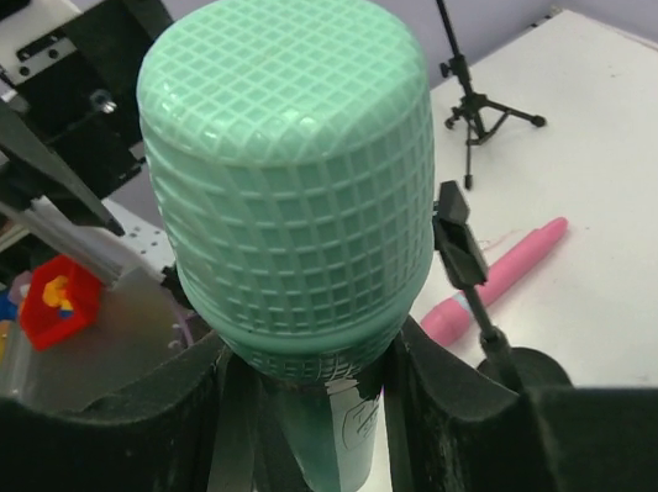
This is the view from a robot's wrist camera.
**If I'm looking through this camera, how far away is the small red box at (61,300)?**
0.982 m

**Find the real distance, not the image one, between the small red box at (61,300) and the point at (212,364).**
1.032 m

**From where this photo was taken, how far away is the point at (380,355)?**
0.109 m

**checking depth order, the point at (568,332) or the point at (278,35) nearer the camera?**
the point at (278,35)

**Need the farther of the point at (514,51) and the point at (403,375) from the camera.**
the point at (514,51)

